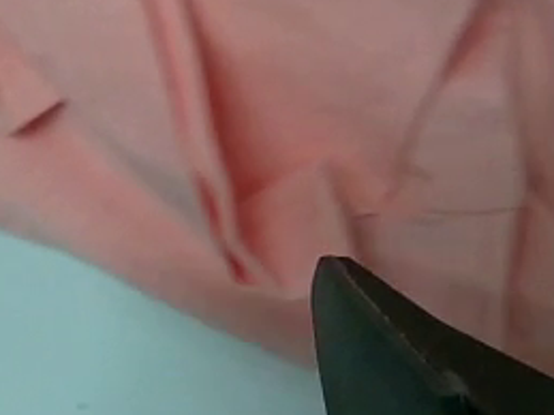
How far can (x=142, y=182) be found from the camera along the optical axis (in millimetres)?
249

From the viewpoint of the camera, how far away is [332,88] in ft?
0.74

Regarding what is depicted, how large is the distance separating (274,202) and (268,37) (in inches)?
1.79

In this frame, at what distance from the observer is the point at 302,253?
23.9cm

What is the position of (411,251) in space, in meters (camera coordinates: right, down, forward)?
(0.035, 0.012, 0.231)

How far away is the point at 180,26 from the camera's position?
23.1 centimetres

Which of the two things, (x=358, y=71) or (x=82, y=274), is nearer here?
(x=358, y=71)

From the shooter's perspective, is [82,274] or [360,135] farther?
[82,274]

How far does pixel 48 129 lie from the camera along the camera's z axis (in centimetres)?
25.4

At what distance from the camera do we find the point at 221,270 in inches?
9.77

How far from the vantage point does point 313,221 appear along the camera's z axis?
9.28 inches

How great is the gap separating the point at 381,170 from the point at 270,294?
4.9cm

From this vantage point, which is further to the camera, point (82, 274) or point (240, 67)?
point (82, 274)

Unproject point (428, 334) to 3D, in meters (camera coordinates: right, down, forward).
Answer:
(0.018, 0.016, 0.107)

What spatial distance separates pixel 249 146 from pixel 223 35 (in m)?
0.03

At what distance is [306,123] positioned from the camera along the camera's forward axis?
0.23 meters

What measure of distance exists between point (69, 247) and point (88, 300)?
1.9 centimetres

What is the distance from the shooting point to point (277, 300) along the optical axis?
0.25m

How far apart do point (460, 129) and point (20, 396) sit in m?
0.17

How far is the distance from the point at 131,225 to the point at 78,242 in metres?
0.02

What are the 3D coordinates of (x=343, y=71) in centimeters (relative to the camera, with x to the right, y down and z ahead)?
(1.7, -3.6, 22.3)
